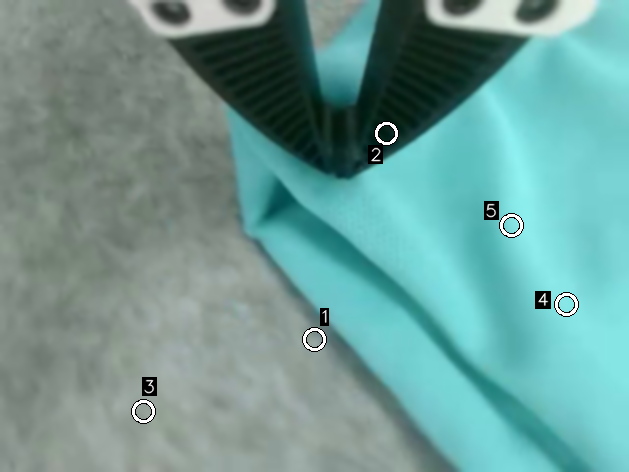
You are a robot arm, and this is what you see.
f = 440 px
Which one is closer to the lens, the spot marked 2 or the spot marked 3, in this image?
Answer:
the spot marked 2
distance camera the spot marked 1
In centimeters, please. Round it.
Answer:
about 14 centimetres
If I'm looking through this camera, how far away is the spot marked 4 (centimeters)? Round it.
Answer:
about 12 centimetres
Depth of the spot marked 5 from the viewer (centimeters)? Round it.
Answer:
about 13 centimetres
